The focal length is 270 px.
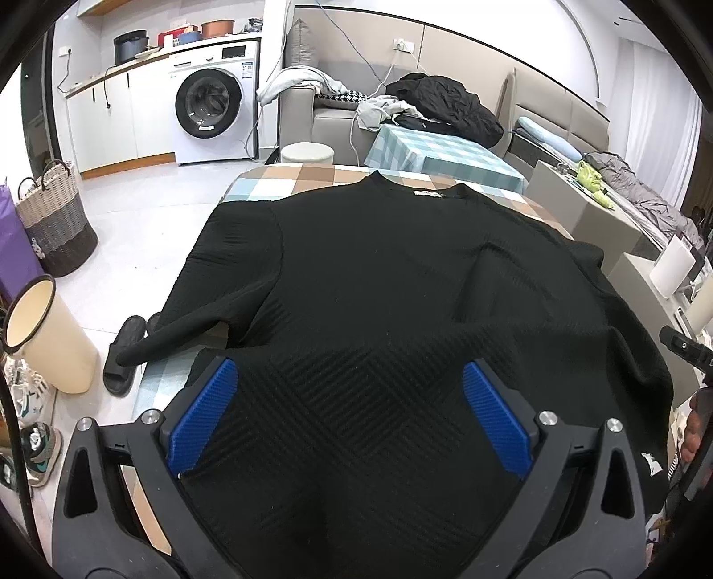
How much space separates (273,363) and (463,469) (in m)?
0.177

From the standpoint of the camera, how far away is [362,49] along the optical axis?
1795 mm

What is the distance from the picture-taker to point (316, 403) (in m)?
0.193

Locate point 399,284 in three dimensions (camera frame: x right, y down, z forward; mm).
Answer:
(59, 3, 315)

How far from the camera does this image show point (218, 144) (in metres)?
1.738

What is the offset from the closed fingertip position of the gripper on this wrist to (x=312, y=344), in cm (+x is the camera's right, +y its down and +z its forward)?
(-2.8, 1.4, 8.2)

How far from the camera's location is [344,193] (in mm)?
468

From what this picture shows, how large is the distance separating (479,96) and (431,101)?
3.870 ft

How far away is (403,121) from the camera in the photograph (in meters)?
1.489

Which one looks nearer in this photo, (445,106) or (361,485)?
(361,485)

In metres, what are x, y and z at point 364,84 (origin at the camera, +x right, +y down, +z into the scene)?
(0.150, -1.745, 1.967)

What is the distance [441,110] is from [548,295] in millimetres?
1759

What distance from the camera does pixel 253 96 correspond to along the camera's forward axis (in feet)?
5.054

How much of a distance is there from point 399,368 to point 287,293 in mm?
141

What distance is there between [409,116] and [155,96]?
192.8cm

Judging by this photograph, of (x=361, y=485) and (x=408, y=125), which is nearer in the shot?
(x=361, y=485)

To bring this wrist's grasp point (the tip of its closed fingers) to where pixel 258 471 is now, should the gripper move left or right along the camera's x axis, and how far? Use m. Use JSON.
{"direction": "left", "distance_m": 0.065}

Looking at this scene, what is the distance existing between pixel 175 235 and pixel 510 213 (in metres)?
1.409

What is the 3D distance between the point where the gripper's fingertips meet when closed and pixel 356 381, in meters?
0.084

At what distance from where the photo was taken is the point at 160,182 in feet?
5.225

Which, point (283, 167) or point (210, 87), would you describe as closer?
point (283, 167)

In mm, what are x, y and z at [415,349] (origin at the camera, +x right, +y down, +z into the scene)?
(56, 55, 219)

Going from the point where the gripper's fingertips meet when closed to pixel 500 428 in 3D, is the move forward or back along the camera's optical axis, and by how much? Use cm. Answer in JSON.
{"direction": "back", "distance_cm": 5.3}

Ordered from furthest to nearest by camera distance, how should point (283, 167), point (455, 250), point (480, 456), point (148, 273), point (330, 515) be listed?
point (148, 273)
point (283, 167)
point (455, 250)
point (480, 456)
point (330, 515)

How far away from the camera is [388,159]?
135.3cm

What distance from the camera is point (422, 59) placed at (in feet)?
6.184

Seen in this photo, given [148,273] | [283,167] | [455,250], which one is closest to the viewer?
[455,250]
